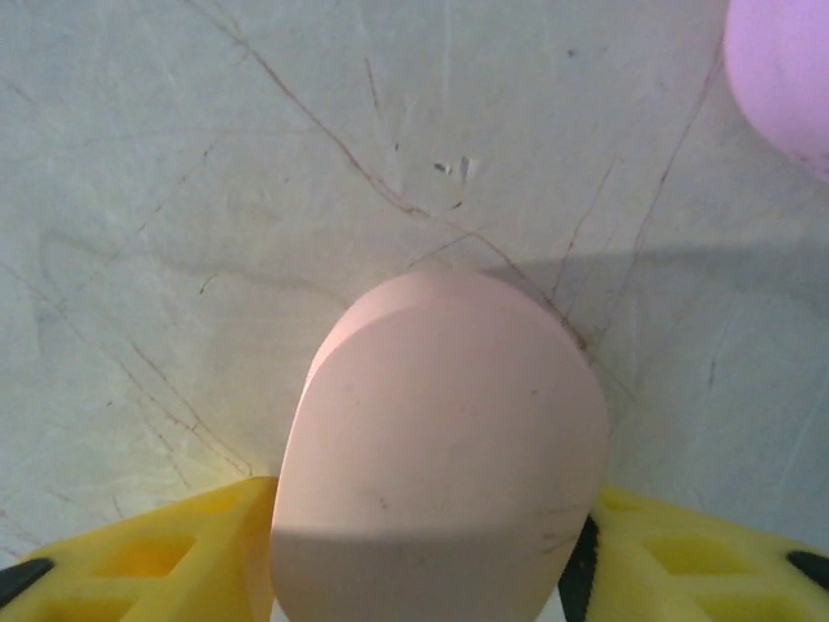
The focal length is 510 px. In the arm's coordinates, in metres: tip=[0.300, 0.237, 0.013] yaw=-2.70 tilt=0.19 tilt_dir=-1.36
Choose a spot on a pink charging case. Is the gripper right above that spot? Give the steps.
Pink charging case: pixel (441, 428)
Going straight down, the gripper lands at: (416, 504)
Offset right in the picture ~ 0.002 m
Offset up in the picture ~ 0.027 m
Picture right, in the arm's axes = (cos(yaw), sin(yaw)) = (cos(-2.70), sin(-2.70)) = (-0.904, -0.427)
Picture up, in the arm's axes = (-sin(yaw), cos(yaw)) = (0.427, -0.904)
Move = offset right * picture right + offset up * picture up = 0.002 * (-0.904, -0.427) + 0.027 * (0.427, -0.904) = (0.010, -0.025) m
Target = tip + move = (0.300, 0.237) + (0.010, -0.025) = (0.310, 0.212) m
Distance to move = sqrt(0.010**2 + (-0.025)**2) = 0.027 m
Lined up (within 0.02 m)? 0.027 >= 0.02, so no
